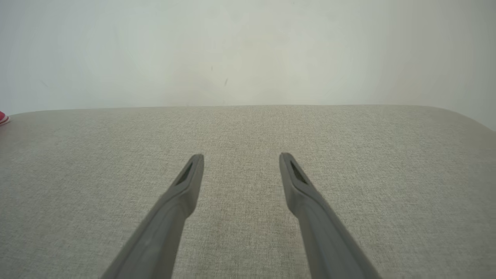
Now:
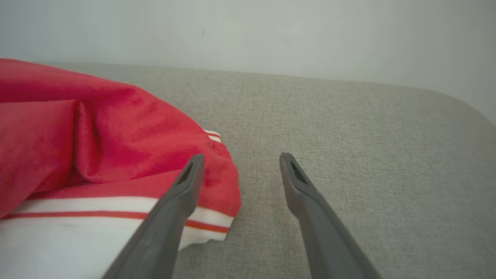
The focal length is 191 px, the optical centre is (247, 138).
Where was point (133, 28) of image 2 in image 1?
[171, 81]
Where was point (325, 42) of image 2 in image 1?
[324, 78]
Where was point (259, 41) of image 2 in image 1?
[271, 83]
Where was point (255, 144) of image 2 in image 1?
[279, 145]
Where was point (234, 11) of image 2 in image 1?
[249, 62]
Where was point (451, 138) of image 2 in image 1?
[441, 134]
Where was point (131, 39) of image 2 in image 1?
[168, 89]
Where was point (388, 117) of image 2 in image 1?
[384, 123]
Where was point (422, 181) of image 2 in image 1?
[417, 162]
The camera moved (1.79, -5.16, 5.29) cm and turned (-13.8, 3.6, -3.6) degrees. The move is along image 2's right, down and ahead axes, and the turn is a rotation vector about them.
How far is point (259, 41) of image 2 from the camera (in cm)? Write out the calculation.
Match in image 1: (271, 83)
Lens distortion: small
Without the rotation = (271, 83) rotated by (13.8, -3.6, 3.6) degrees = (266, 30)
Disparity in y = 30 - 41 = -11 px
Pixels from centre = 30 - 138 = -108 px
Depth = (focal length · move down - pixels from centre · move ahead) / disparity = (191 · (-5.16) - (-108) · 5.29) / (-11) = (-985.56 - (-571.32)) / (-11) = -414.24 / (-11) = 37.7 cm
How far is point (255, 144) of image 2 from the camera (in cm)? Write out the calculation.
Match in image 1: (279, 145)
Lens distortion: small
Without the rotation = (279, 145) rotated by (13.8, -3.6, 3.6) degrees = (268, 100)
Disparity in y = 100 - 144 = -44 px
Pixels from centre = 100 - 138 = -38 px
Depth = (focal length · move down - pixels from centre · move ahead) / disparity = (191 · (-5.16) - (-38) · 5.29) / (-44) = (-985.56 - (-201.02)) / (-44) = -784.54 / (-44) = 17.8 cm
